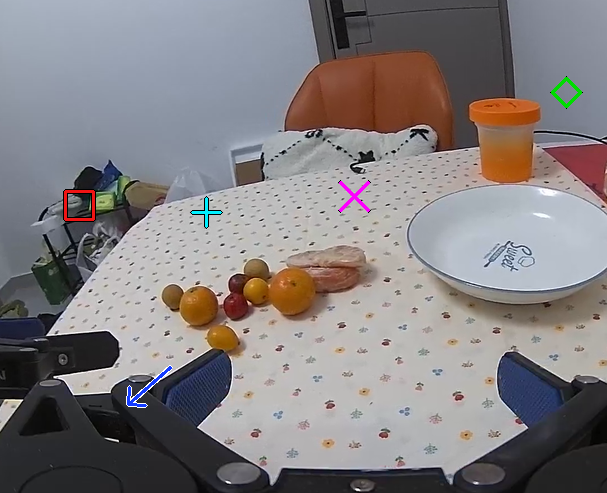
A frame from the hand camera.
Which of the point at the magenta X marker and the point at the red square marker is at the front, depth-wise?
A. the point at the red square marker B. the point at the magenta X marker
B. the point at the magenta X marker
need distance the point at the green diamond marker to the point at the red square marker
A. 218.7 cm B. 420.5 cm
A. 218.7 cm
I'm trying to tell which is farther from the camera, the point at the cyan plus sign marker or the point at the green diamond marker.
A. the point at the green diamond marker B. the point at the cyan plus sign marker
A. the point at the green diamond marker
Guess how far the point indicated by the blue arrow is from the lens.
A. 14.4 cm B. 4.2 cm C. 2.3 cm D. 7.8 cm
D. 7.8 cm
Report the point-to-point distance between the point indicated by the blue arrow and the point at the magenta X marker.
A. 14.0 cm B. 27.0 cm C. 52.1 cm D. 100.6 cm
C. 52.1 cm
